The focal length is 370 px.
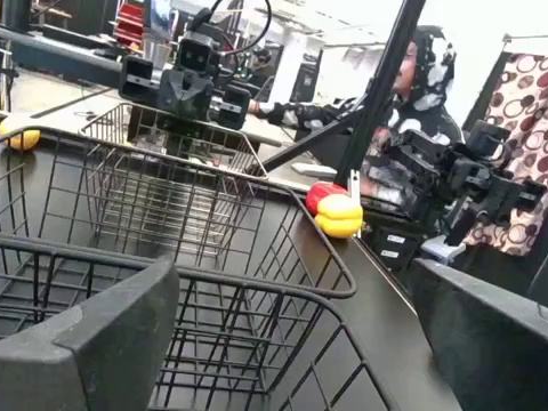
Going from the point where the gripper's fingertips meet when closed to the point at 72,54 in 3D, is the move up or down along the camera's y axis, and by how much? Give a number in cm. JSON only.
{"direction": "up", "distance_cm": 41.4}

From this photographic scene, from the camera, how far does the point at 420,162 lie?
100.3cm

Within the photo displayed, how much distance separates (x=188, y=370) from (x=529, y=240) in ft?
8.51

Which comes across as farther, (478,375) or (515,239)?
(515,239)

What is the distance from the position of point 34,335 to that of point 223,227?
51.3 centimetres

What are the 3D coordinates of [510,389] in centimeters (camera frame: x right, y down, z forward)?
(4.5, 3.5, 7.0)

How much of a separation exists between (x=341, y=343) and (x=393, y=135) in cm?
86.8

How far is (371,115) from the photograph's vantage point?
789 mm

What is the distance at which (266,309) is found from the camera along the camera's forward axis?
415 mm

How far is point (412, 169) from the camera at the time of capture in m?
1.03

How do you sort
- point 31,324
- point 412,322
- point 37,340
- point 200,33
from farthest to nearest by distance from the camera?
point 200,33
point 412,322
point 31,324
point 37,340

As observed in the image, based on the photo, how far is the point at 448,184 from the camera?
87.1cm

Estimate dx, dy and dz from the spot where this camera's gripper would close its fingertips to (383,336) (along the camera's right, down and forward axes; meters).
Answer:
(0.122, 0.136, 0.332)

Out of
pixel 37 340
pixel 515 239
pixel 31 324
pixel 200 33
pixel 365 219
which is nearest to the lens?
pixel 37 340

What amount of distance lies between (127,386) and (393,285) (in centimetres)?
55.6

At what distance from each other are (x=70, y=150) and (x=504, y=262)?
2657mm

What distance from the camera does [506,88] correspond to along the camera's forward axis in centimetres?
200.4

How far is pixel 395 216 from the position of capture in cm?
92.1

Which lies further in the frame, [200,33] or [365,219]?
[365,219]

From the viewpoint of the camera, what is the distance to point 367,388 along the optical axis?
0.35 m

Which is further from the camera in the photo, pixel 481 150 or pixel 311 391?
pixel 481 150

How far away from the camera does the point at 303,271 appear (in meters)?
0.53

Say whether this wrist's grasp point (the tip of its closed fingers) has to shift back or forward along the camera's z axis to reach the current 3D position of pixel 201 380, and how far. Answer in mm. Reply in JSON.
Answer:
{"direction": "forward", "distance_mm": 185}

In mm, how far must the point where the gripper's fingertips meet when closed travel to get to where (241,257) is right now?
406

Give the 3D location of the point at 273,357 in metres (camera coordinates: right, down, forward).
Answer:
(-0.001, 0.139, 0.336)

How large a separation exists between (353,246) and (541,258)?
2.11m

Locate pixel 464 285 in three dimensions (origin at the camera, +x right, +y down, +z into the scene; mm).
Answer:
(43, 18, 85)
